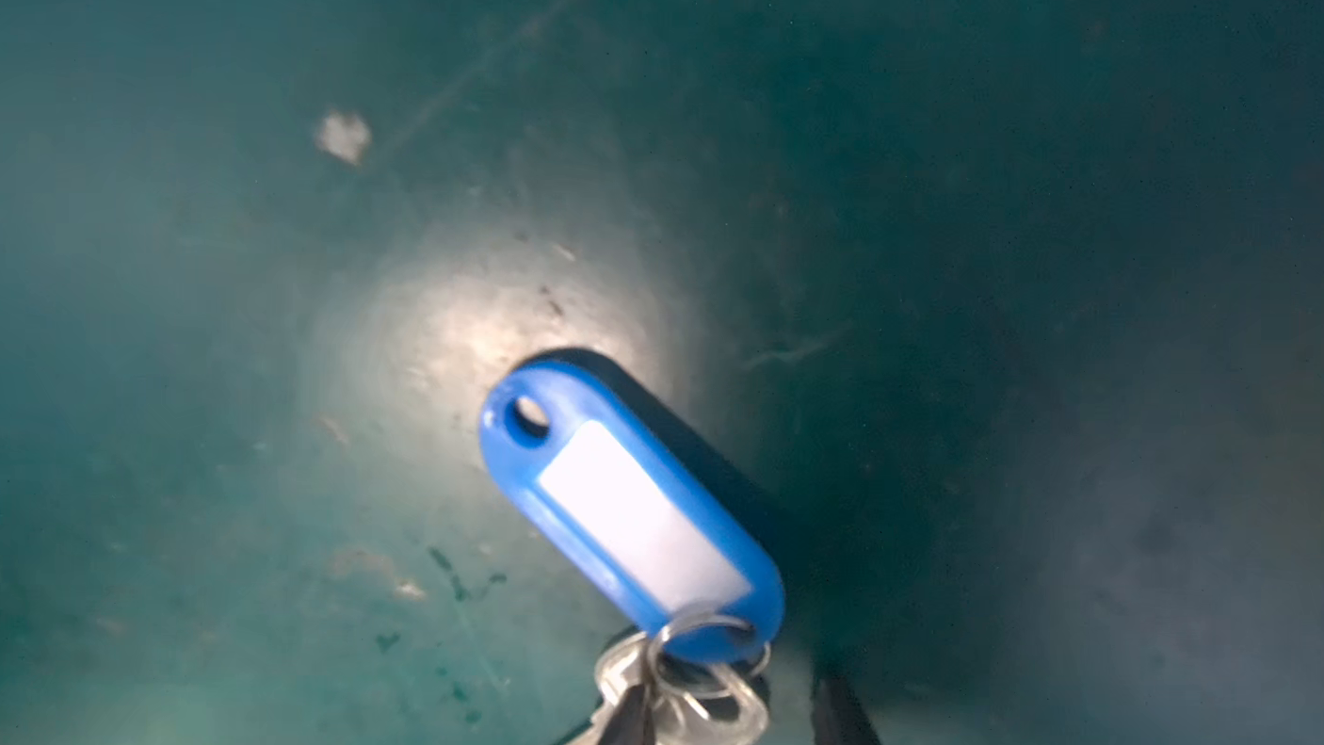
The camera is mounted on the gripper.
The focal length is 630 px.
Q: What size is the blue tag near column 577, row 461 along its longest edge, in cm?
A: 4.9 cm.
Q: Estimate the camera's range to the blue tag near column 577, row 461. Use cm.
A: 8.3 cm.
